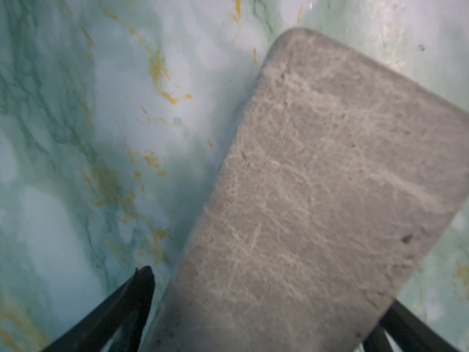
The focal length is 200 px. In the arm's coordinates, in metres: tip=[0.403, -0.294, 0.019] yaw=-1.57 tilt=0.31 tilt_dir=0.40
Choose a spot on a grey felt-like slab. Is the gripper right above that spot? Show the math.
Grey felt-like slab: at (358, 162)
Where the gripper would land: (247, 277)
Offset right in the picture ≈ 0.033 m
Offset up in the picture ≈ 0.059 m
Picture right, in the arm's axes = (cos(yaw), sin(yaw)) = (cos(-1.57), sin(-1.57)) = (0.001, -1.000)
Picture up, in the arm's axes = (-sin(yaw), cos(yaw)) = (1.000, 0.001)
Move = offset right × picture right + offset up × picture up = 0.033 × (0.001, -1.000) + 0.059 × (1.000, 0.001) = (0.059, -0.033) m
New position = tip + move = (0.403, -0.294) + (0.059, -0.033) = (0.462, -0.327) m
Distance to move = √(0.059² + (-0.033)²) = 0.068 m
Lined up (within 0.02 m)? 0.068 ≥ 0.02, so no
